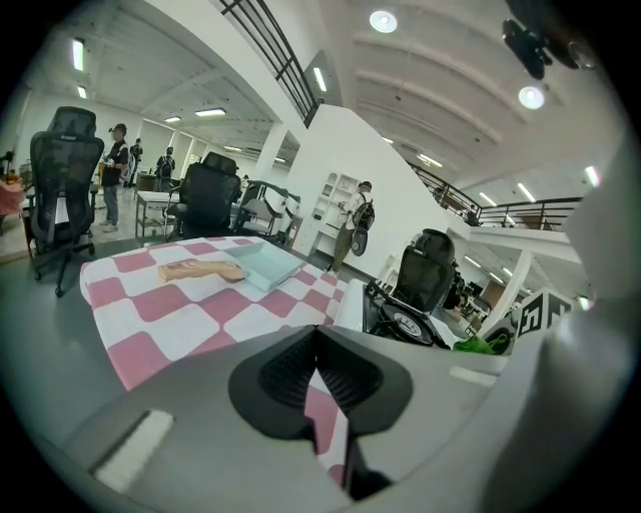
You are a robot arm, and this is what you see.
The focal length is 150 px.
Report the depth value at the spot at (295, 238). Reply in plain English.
In this image, the depth of the spot at (295, 238) is roughly 3.11 meters.
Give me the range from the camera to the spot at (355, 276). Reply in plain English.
The spot at (355, 276) is at a depth of 3.14 meters.
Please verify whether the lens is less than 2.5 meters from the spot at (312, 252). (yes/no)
no
